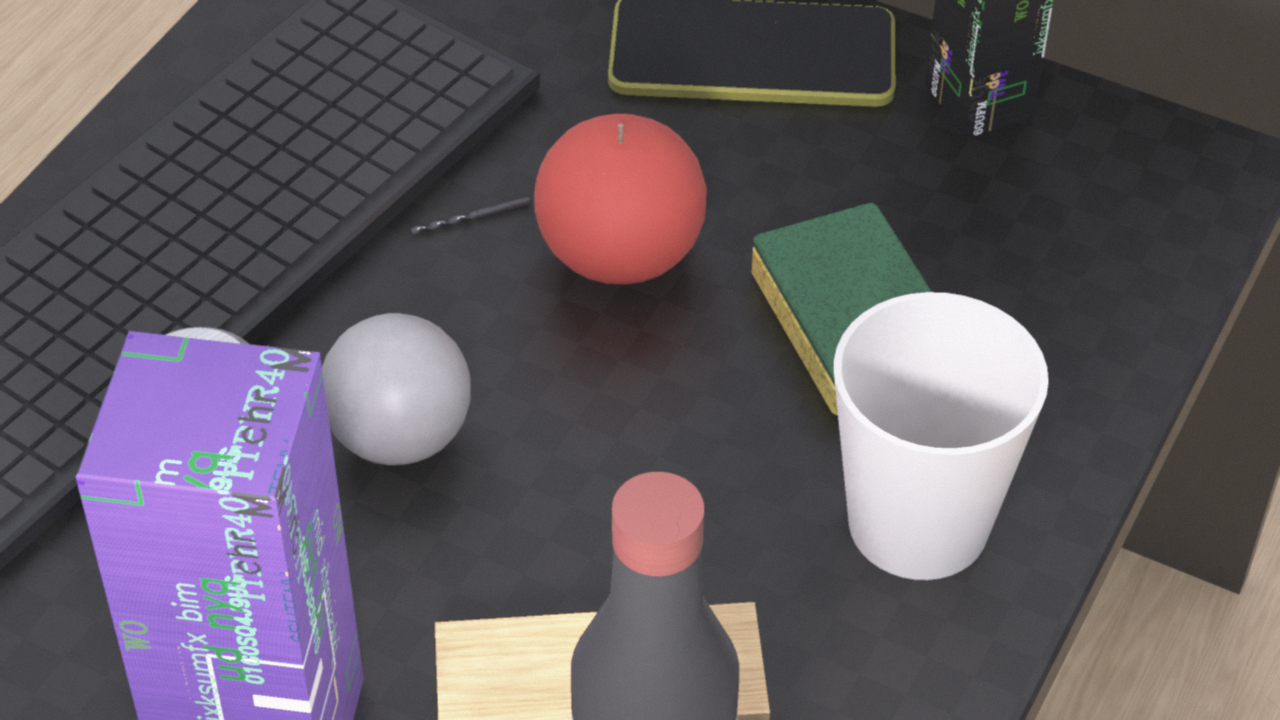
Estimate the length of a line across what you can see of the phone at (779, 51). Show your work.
Physical size: about 14.5 cm
Opposite edges: (611, 44), (894, 57)
Apparent size = sqrt((894 - 611)^2 + (57 - 44)^2) = 283 px
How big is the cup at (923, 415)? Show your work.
Physical size: about 12.2 cm
Opposite edges: (866, 556), (971, 298)
Apparent size = sqrt((971 - 866)^2 + (556 - 298)^2) = 279 px
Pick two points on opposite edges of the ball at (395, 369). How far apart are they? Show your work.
Physical size: about 6.5 cm
Opposite edges: (388, 314), (408, 463)
Apparent size = sqrt((408 - 388)^2 + (463 - 314)^2) = 150 px
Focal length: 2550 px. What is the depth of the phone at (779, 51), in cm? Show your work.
Distance from the camera = focal length * physical size / apparent size = 2550 * 14.5 / 283 = 130.7 cm
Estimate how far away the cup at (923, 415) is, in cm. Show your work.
Distance from the camera = focal length * physical size / apparent size = 2550 * 12.2 / 279 = 111.5 cm
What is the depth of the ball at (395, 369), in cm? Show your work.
Distance from the camera = focal length * physical size / apparent size = 2550 * 6.5 / 150 = 110.5 cm
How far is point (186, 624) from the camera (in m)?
0.928
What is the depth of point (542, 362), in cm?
117.9
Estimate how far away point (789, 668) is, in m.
1.068
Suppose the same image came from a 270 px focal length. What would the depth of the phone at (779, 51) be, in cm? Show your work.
Distance from the camera = focal length * physical size / apparent size = 270 * 14.5 / 283 = 13.8 cm
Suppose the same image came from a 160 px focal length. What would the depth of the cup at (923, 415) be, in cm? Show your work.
Distance from the camera = focal length * physical size / apparent size = 160 * 12.2 / 279 = 7.0 cm
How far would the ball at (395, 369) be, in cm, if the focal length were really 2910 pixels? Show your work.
Distance from the camera = focal length * physical size / apparent size = 2910 * 6.5 / 150 = 126.1 cm
